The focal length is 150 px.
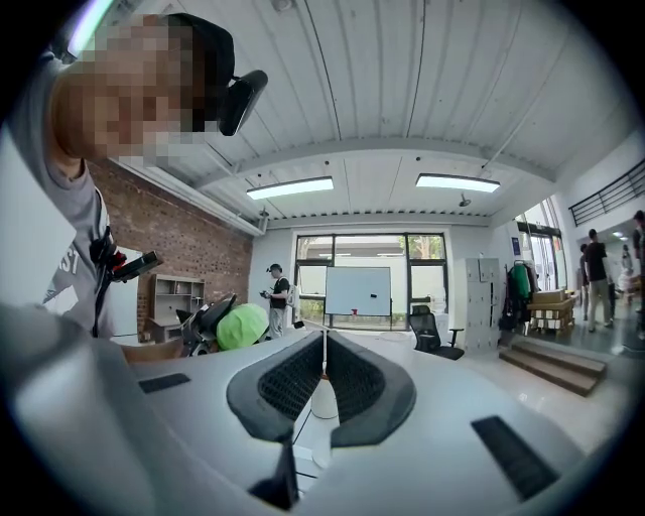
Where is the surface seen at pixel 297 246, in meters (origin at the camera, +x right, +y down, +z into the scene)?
(-0.517, -0.202, 3.216)

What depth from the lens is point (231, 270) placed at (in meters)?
2.557

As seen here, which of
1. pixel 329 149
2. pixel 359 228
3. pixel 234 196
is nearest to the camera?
pixel 329 149

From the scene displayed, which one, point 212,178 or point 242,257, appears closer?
point 212,178

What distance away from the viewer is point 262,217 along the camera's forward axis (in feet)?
9.695

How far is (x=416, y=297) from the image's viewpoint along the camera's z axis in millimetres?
2454

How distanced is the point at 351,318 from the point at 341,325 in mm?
210

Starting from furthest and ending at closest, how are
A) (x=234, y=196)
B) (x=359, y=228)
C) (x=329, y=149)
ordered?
(x=359, y=228) → (x=234, y=196) → (x=329, y=149)

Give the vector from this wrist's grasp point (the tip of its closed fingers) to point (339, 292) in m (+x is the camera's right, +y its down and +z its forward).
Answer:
(0.282, 0.545, 2.321)

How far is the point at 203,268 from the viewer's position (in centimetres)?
202.3

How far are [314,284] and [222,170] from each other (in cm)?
245.1

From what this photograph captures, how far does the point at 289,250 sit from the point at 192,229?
177.1 cm

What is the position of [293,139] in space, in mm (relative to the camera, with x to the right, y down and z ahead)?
(-304, -1250, 1399)

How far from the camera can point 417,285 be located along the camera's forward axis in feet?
8.191

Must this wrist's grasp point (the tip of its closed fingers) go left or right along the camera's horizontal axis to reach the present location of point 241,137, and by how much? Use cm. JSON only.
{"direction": "left", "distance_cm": 86.7}

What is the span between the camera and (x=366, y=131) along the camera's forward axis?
1.256 metres

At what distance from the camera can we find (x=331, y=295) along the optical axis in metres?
2.454

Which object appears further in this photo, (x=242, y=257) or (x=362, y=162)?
(x=242, y=257)

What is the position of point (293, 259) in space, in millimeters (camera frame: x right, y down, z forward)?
(-573, 73, 3055)

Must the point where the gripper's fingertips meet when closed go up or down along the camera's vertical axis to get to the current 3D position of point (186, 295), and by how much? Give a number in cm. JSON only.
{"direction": "down", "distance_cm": 53.3}

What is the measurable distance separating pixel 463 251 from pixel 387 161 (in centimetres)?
214.8

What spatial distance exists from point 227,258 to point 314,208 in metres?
1.809

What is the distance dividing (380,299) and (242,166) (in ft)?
8.863

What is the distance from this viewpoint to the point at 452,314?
204.6cm

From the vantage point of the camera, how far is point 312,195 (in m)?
2.266

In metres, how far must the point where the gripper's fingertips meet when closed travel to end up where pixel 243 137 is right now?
1.989

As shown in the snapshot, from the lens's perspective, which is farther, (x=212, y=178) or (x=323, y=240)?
(x=323, y=240)
